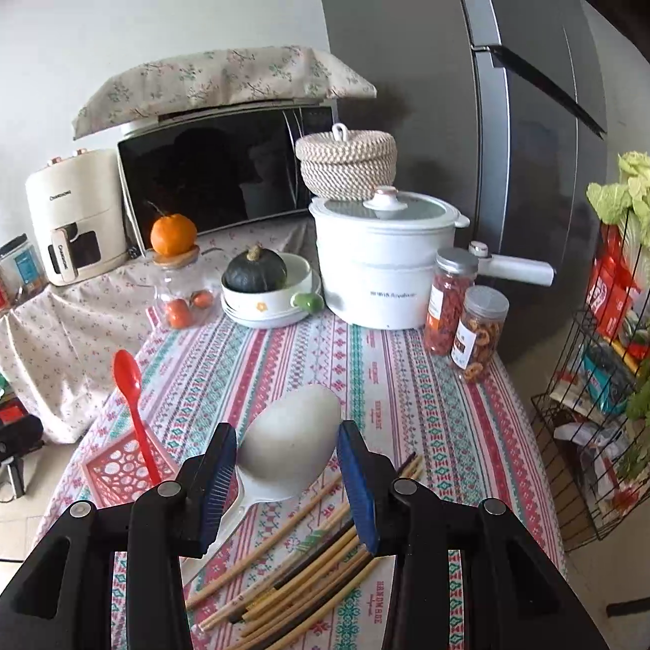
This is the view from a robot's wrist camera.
1. If someone looked at this image through the back of the sheet, on which side of the dark squash at column 259, row 269 would they see the red spoon at column 126, row 369, left or right?
right
2. If this photo were rotated a quarter turn clockwise, which part would the red spoon at column 126, row 369 end up in, bottom or top?
top
3. If the gripper ignored the item closer to the image's bottom edge, which of the dark squash at column 259, row 269 or the red spoon at column 126, row 369 would it pick?
the dark squash
